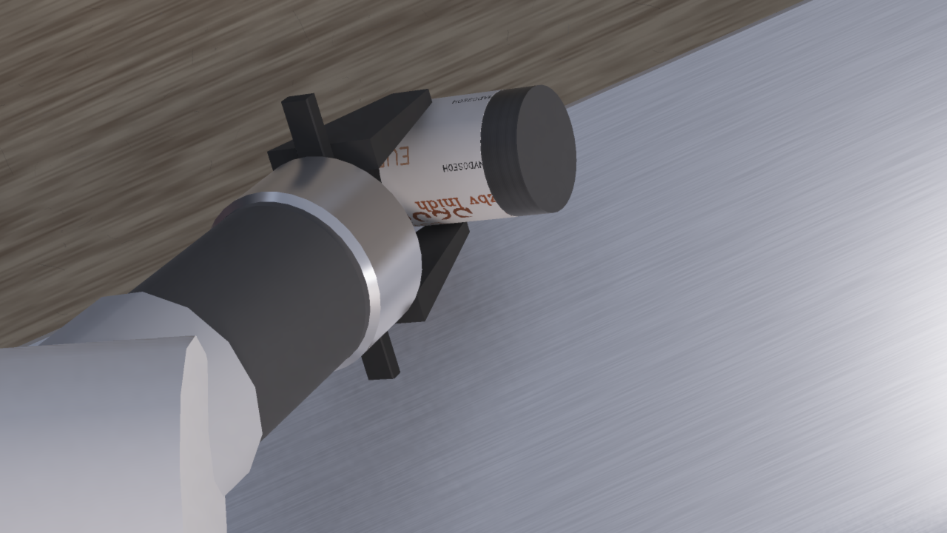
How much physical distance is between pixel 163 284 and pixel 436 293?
0.140m

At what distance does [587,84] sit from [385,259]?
1.094 meters

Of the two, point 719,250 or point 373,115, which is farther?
point 719,250

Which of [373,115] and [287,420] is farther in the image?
[287,420]

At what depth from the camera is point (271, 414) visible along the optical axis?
656 millimetres

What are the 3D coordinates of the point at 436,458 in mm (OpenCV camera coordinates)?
(-18, 92, 1023)

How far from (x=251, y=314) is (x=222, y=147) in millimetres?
1146

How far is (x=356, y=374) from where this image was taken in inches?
40.44

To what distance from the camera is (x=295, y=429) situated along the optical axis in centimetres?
102.5

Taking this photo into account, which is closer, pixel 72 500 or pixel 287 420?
pixel 72 500

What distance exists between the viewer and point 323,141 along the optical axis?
73.3 centimetres

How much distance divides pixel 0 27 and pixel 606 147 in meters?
0.899

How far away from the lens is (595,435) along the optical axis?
40.31 inches

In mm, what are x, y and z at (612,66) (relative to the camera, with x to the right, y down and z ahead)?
(117, -168, 1786)

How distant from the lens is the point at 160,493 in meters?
0.552

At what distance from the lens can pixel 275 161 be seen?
29.54 inches

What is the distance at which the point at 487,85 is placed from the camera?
1.785 metres
